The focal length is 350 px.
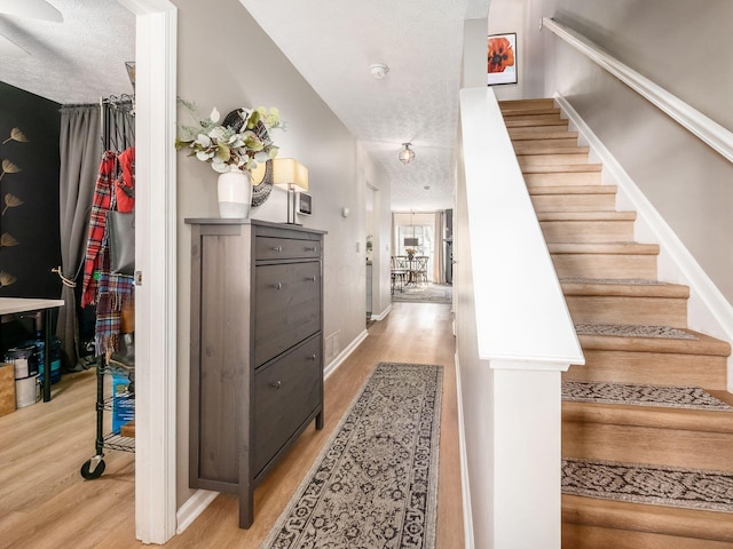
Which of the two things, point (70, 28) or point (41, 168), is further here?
point (41, 168)

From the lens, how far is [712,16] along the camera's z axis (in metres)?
1.40

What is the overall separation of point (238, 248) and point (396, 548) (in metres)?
1.32

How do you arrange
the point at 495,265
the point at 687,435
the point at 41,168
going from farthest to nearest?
the point at 41,168 → the point at 687,435 → the point at 495,265

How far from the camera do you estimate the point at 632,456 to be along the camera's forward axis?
44.3 inches

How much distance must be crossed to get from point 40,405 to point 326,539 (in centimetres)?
247

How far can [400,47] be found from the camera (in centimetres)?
244

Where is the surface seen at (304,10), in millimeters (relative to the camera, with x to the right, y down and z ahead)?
(-361, -1526, 2049)

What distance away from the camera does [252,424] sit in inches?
58.1

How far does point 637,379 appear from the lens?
1357 millimetres

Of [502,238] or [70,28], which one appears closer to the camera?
[502,238]

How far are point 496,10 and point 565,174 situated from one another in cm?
426

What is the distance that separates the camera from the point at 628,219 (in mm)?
1988

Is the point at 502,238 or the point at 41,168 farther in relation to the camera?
the point at 41,168

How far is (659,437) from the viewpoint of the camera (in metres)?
1.12

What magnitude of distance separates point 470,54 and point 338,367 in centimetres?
281

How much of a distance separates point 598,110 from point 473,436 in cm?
255

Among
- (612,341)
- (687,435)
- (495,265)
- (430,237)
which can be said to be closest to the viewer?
(495,265)

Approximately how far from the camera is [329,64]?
265 cm

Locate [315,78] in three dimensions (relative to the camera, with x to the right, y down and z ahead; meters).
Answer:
(-0.41, -1.58, 2.85)

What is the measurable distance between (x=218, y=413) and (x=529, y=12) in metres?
5.93

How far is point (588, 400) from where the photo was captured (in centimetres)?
118

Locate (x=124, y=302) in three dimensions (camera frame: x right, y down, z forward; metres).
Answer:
(-1.15, 0.13, 1.68)
